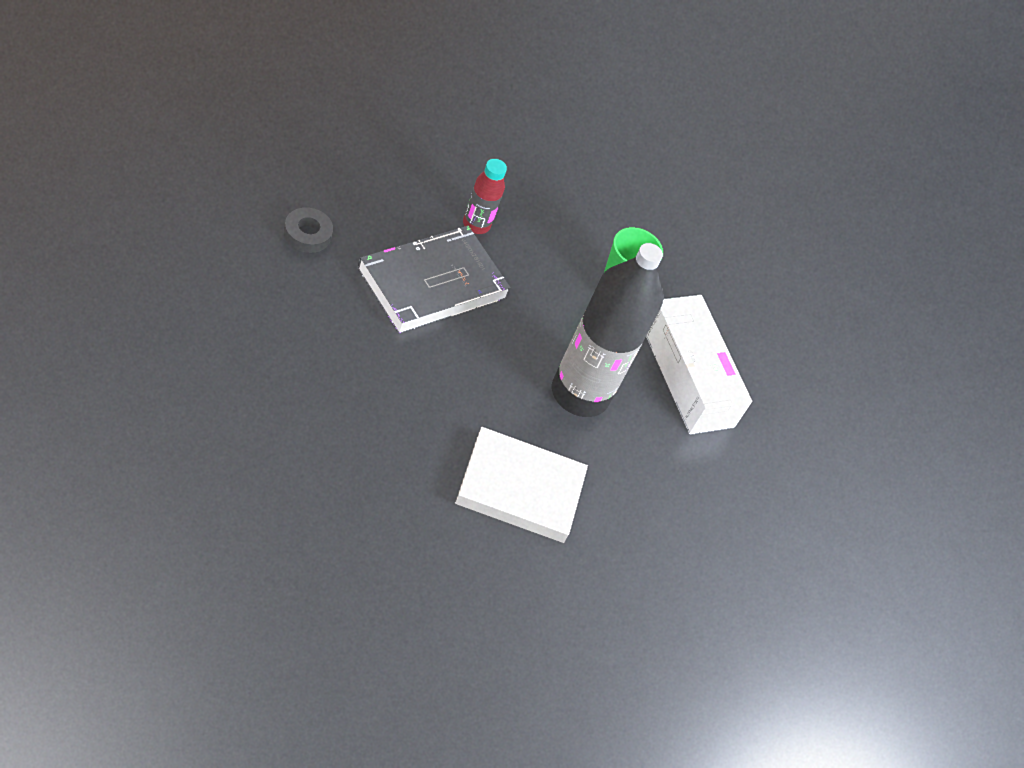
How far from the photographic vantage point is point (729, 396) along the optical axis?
209.4 cm

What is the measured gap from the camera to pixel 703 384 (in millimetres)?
2095

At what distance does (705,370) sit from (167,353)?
0.744 metres

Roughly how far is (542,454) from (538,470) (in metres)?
0.027

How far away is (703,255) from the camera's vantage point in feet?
7.671

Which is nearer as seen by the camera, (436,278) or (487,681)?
(487,681)

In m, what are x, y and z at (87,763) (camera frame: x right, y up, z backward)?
(-0.470, -0.420, -1.648)

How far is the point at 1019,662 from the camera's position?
80.37 inches

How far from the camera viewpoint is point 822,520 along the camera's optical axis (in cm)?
209.7

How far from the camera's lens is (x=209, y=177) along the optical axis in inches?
85.72

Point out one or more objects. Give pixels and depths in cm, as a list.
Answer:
- bottle [485,197]: 218.1 cm

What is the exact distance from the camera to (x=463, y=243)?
219.3 cm

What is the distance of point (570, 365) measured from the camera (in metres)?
2.039

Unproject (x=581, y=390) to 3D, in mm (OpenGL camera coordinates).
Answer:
(96, -9, -2050)

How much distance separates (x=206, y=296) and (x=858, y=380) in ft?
3.213

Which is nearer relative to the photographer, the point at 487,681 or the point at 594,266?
the point at 487,681

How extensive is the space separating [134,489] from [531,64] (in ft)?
3.448

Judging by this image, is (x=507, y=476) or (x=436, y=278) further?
(x=436, y=278)
